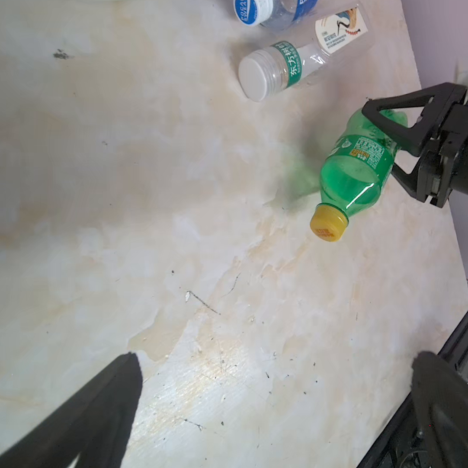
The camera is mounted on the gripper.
Q1. Were the green bottle at 357,167 exchanged with an item placed at the very middle of the picture, in which direction, right or left, would the green bottle at 357,167 be carried?
A1. Left.

Q2. If we cropped this photo down to only its right half, would the bottle cap at 328,224 still be in it?
A2. Yes.

Q3. To grab the bottle cap at 328,224, should the operator jog the gripper to the right or left, as seen in the camera image?
A3. Right.

